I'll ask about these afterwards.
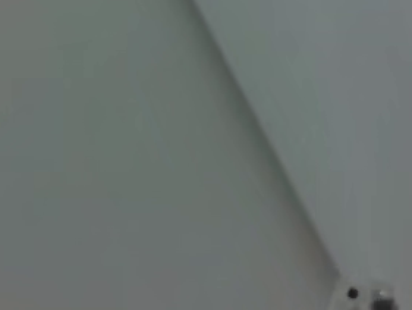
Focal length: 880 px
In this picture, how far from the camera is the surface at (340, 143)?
Approximately 0.747 metres

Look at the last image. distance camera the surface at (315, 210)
Approximately 0.829 metres

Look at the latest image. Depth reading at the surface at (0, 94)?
Approximately 0.756 metres

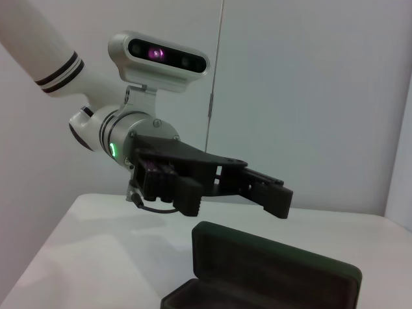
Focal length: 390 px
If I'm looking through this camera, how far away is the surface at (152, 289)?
Approximately 0.413 metres

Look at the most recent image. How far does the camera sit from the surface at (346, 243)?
Approximately 0.620 metres

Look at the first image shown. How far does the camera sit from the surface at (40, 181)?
Approximately 0.761 metres

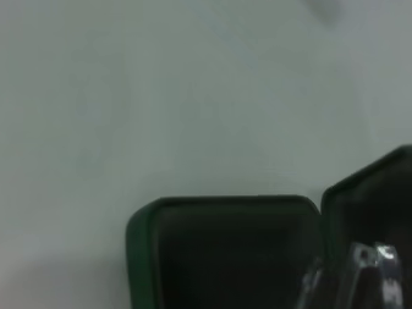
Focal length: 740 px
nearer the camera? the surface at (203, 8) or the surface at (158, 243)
The surface at (158, 243)

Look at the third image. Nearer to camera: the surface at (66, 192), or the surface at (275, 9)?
The surface at (66, 192)

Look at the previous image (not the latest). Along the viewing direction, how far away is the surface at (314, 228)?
Approximately 0.672 metres

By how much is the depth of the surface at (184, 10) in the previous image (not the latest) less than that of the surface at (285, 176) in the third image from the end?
0.177 metres

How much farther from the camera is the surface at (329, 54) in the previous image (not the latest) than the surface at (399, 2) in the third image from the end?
0.096 metres

